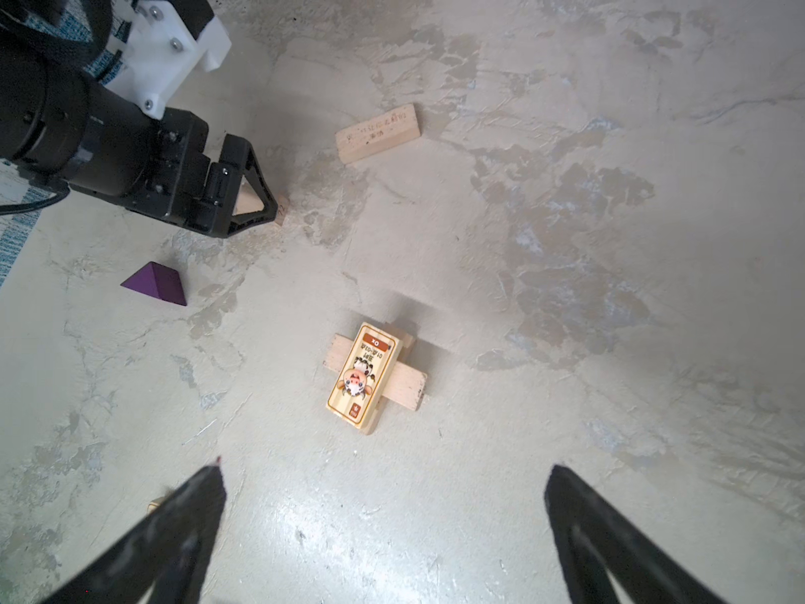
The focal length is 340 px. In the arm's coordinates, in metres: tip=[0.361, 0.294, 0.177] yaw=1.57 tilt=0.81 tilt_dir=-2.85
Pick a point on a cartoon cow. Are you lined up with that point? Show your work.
Cartoon cow: at (355, 384)
Spot straight below the gripper: (447, 440)
Error right in the image ≈ -0.052 m
Error up in the image ≈ 0.035 m
Image right, in the arm's axes = (cos(yaw), sin(yaw)) = (cos(1.57), sin(1.57)) = (0.001, 1.000)
Image up, in the arm's axes = (-sin(yaw), cos(yaw)) = (-1.000, 0.001)
Move = error right × image right + error up × image up = -0.052 × (0.001, 1.000) + 0.035 × (-1.000, 0.001) = (-0.035, -0.052) m
New position = tip + move = (0.361, 0.294) + (-0.035, -0.052) = (0.326, 0.242) m
Length of the move = √((-0.035)² + (-0.052)²) = 0.063 m
Lined up (within 0.02 m)? 0.063 ≥ 0.02, so no
